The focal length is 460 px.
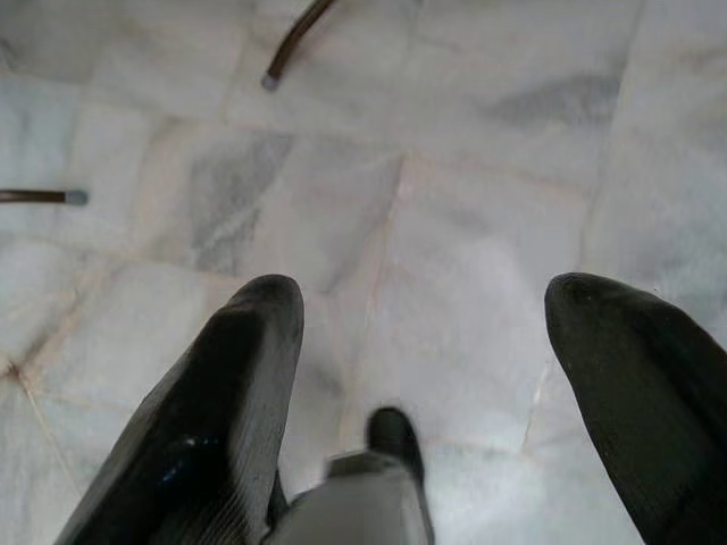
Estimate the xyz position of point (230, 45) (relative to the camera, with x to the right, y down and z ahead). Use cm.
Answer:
(-24.3, -40.5, 82.8)

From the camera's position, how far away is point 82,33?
2.915ft

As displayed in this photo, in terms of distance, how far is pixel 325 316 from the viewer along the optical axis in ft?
2.229

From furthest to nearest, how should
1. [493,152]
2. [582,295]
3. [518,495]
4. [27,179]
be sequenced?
[27,179]
[493,152]
[518,495]
[582,295]

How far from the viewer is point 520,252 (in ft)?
2.148

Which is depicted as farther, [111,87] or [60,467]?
[111,87]

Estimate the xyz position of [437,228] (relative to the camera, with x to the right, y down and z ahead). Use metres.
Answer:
(0.108, -0.060, 0.679)

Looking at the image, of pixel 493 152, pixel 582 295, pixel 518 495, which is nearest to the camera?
pixel 582 295

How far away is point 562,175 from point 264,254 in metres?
0.460

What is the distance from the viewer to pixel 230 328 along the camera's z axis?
0.228 ft

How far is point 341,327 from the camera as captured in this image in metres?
0.673

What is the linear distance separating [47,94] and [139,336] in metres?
0.529

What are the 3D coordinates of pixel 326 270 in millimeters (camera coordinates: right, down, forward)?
(-57, 2, 692)

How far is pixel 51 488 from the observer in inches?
27.78

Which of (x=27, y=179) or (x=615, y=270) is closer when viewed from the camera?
(x=615, y=270)

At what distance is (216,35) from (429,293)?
618 millimetres

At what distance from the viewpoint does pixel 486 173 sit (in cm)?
68.3

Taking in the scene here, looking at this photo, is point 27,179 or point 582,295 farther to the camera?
point 27,179

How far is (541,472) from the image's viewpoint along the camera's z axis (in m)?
0.603

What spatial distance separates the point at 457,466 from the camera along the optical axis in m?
0.617

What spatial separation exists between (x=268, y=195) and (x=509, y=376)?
45.0 cm

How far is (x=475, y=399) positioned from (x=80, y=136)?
827mm

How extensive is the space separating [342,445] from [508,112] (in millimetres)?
547
